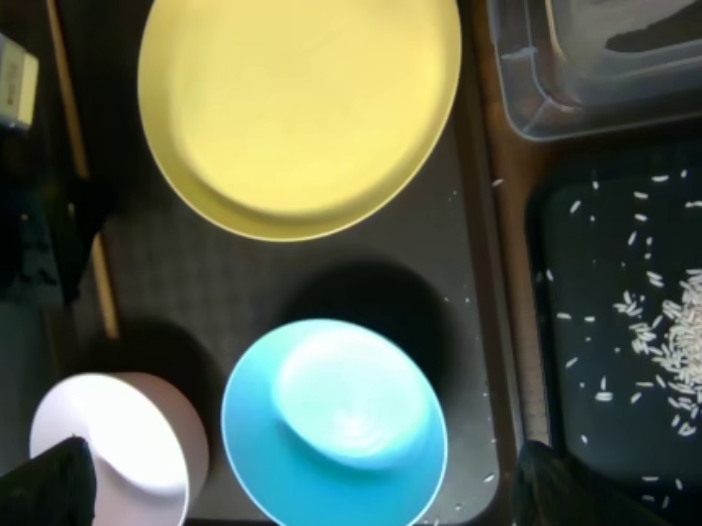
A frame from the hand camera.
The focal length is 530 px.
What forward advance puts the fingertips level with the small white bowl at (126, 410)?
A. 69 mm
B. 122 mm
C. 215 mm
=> C.
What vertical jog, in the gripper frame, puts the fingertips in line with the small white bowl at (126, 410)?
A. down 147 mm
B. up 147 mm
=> A.
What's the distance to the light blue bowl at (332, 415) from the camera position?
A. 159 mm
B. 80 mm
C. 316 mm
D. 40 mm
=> C.
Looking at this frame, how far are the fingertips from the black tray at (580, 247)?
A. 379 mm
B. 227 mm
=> B.
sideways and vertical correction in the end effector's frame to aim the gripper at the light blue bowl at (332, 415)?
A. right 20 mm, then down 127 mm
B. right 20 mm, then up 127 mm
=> A.
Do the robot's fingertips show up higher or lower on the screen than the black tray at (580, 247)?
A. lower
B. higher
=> A.
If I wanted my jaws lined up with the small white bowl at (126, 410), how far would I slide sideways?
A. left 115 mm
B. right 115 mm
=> A.
